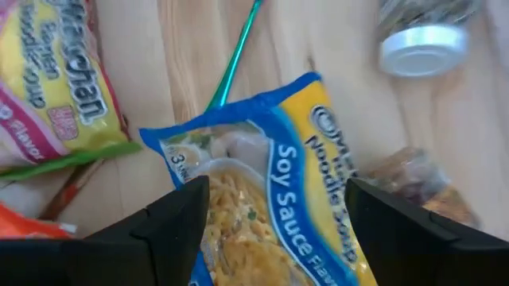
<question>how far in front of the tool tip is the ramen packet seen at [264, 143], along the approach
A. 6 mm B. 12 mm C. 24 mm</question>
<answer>C.</answer>
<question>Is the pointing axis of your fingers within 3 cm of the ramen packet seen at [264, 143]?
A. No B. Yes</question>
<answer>B.</answer>
